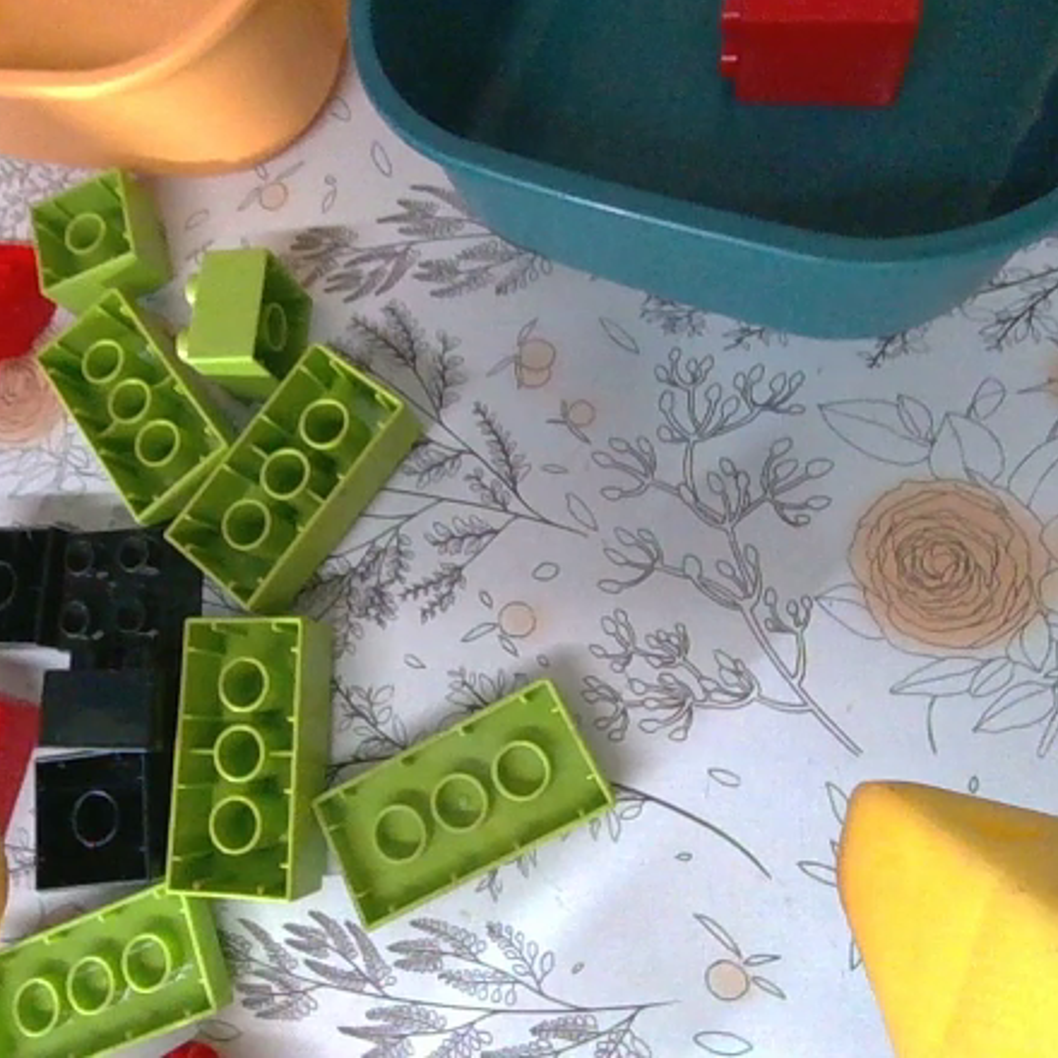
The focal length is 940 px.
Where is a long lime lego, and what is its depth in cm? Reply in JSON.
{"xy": [460, 801], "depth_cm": 21.5}
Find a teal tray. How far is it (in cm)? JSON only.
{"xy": [597, 73], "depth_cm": 26.0}
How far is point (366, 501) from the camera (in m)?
0.24
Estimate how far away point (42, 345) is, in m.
0.29
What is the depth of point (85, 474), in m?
0.28
